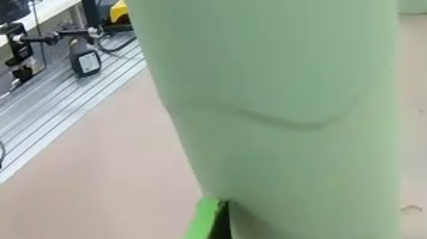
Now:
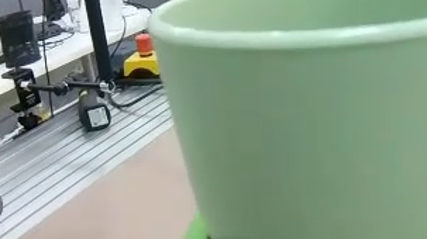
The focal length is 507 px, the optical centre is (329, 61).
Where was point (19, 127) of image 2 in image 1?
[14, 80]
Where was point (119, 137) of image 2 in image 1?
[109, 80]
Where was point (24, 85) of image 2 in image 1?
[17, 38]
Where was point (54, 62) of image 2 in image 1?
[43, 15]
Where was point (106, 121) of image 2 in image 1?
[97, 66]
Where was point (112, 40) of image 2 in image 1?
out of view
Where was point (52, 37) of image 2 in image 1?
out of view
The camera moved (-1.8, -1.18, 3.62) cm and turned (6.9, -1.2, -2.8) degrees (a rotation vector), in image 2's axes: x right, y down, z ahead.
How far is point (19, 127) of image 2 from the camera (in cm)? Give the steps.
In image 1: (14, 80)
Lens distortion: too large to triangulate
Depth ≈ 83.8 cm
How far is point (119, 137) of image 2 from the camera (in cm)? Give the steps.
In image 1: (109, 80)
Lens distortion: too large to triangulate
Depth ≈ 79.5 cm
